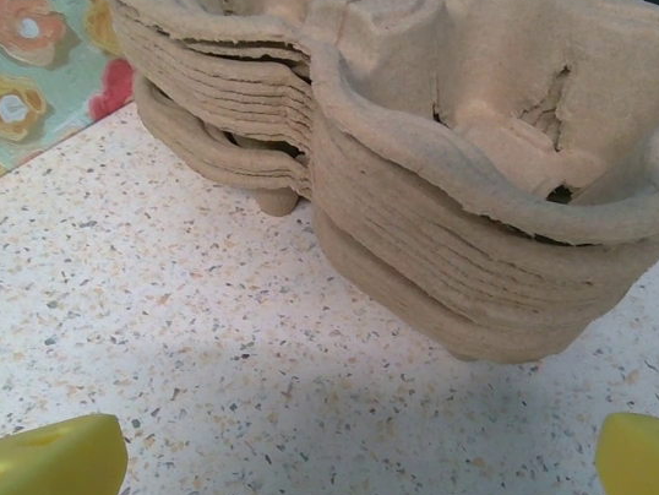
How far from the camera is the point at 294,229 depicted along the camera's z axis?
22.5cm

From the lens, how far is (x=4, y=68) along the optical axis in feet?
0.741

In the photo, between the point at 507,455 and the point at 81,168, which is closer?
the point at 507,455

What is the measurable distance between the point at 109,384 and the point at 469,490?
0.131m

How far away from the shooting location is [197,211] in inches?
9.12

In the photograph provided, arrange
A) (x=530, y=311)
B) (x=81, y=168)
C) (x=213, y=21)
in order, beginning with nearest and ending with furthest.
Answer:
(x=530, y=311) → (x=213, y=21) → (x=81, y=168)

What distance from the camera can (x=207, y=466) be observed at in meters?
0.156

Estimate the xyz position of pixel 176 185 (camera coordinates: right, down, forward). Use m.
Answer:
(-0.076, -0.031, 0.243)

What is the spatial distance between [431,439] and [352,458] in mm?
29

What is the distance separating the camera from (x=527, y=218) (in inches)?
3.79

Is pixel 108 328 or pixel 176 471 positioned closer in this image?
pixel 176 471

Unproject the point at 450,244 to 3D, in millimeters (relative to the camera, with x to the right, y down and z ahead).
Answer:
(30, -1, 116)

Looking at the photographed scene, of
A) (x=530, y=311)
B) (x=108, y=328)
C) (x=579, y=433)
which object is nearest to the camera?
(x=530, y=311)

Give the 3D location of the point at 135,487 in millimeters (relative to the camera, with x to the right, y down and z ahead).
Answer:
(-62, 76, 152)

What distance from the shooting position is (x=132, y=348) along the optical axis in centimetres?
18.4

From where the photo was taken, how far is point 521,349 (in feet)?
0.437

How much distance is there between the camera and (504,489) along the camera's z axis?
152 mm

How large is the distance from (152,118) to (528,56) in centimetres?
14.6

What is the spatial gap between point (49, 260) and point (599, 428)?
0.757 feet

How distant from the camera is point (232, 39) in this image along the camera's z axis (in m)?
0.143

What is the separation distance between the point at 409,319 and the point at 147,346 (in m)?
0.103

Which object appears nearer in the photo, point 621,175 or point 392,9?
point 621,175

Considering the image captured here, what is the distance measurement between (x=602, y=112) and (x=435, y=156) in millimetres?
84
